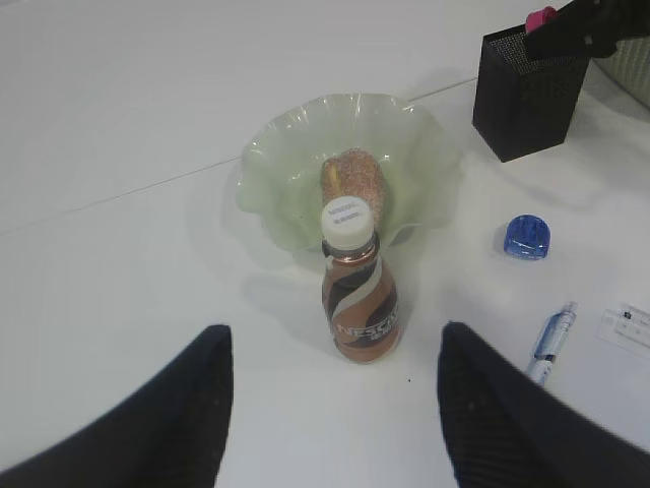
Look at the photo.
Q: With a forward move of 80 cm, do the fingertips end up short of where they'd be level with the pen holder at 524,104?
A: Nope.
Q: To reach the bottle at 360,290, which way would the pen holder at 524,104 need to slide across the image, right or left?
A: Left.
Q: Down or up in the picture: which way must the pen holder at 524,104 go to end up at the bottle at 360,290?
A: Down.
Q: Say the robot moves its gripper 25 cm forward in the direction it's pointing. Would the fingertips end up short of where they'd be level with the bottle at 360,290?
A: Nope.
